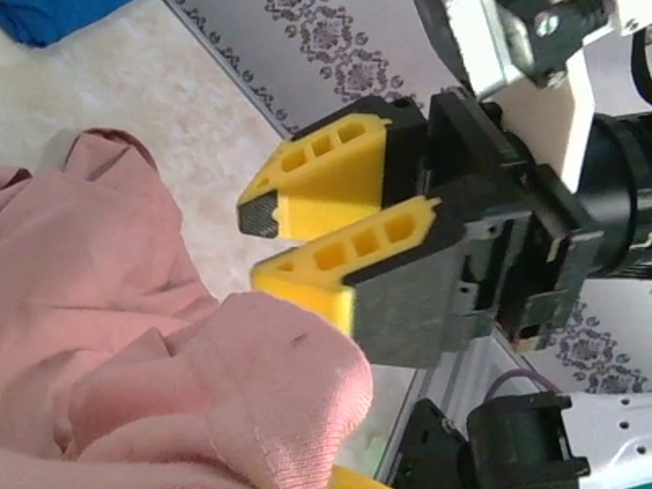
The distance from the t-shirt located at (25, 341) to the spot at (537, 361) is 64.3 cm.
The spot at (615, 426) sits 42.9 cm from the camera.
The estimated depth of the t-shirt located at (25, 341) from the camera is 31.5 cm.
